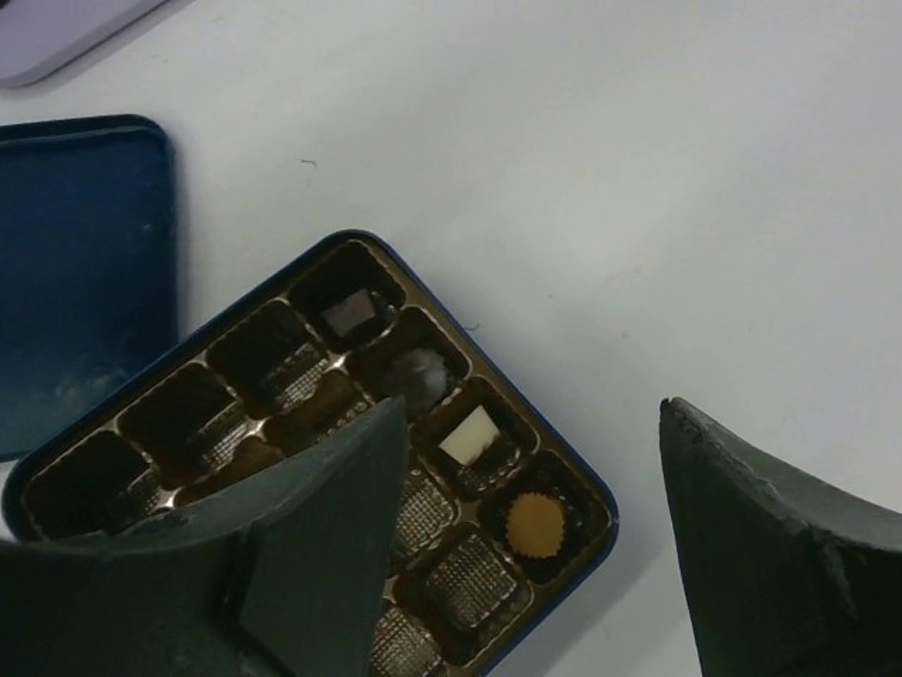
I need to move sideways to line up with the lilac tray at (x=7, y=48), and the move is 0.31 meters left.
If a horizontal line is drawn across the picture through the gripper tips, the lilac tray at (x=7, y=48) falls above it.
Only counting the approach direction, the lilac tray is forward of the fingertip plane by 0.28 meters.
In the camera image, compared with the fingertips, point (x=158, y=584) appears lower.
